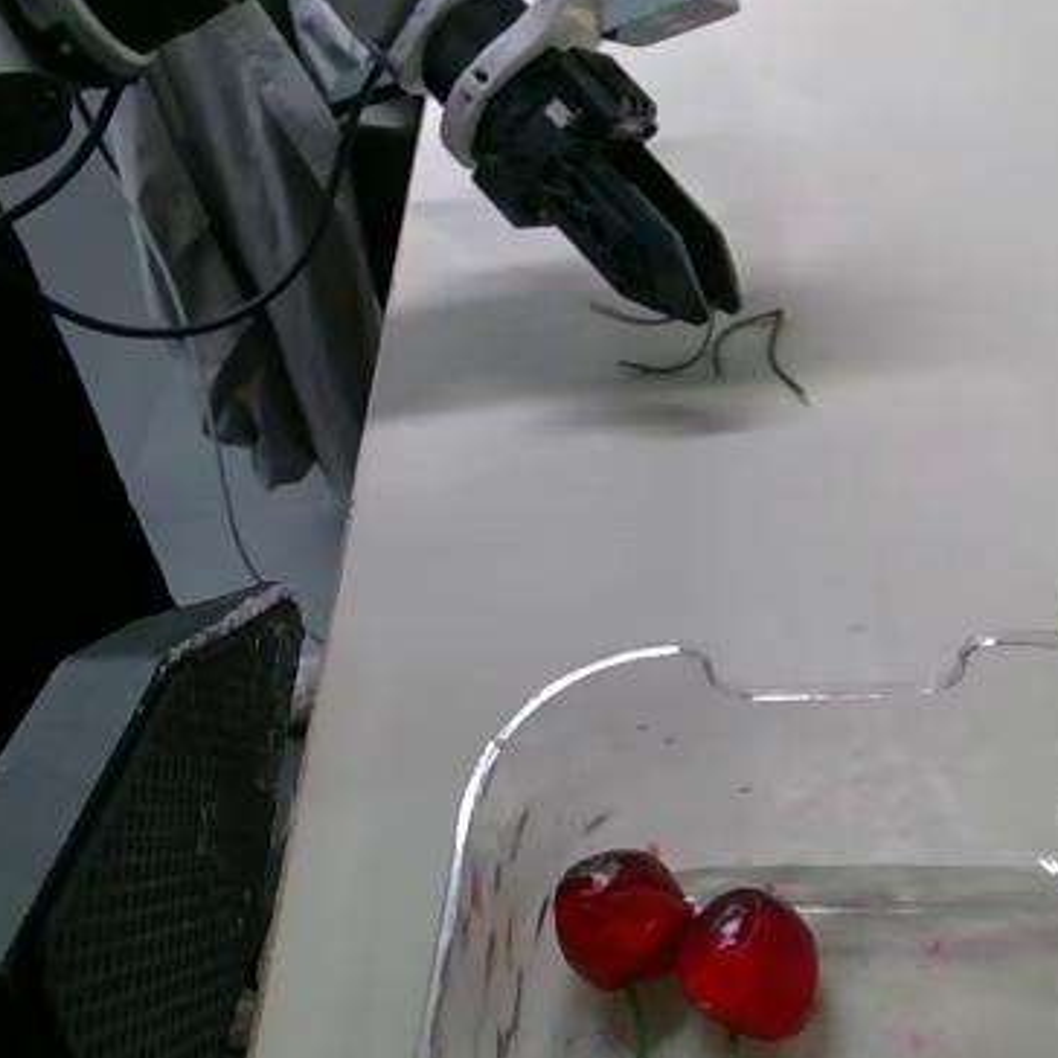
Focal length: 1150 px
[request] How much jaw opening does the red fruit at (620, 902) require? Answer in centimetres. A rough figure will do. Reply in plain English.
[reply] Maybe 3 cm.
[request] What distance separates the red fruit at (620, 902) from the camera? Answer in centimetres. A rough figure will do. Reply in plain English.
[reply] Its depth is about 26 cm.
